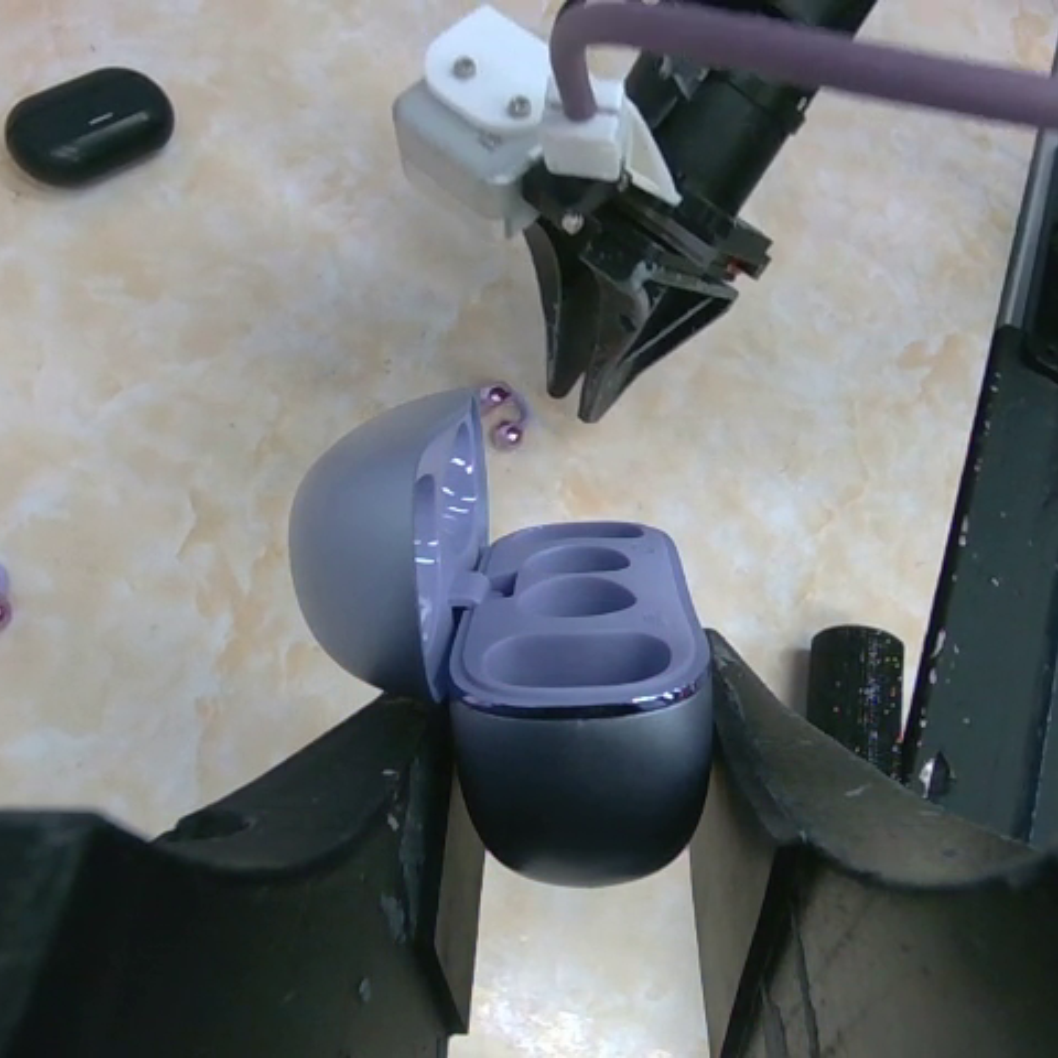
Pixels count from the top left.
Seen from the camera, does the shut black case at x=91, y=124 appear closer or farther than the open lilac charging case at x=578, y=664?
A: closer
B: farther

B: farther

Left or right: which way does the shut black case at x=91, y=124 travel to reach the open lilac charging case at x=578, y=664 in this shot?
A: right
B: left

A: right

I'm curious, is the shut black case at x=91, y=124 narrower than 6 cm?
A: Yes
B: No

A: Yes

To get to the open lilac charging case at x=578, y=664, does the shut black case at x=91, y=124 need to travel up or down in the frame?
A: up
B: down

B: down

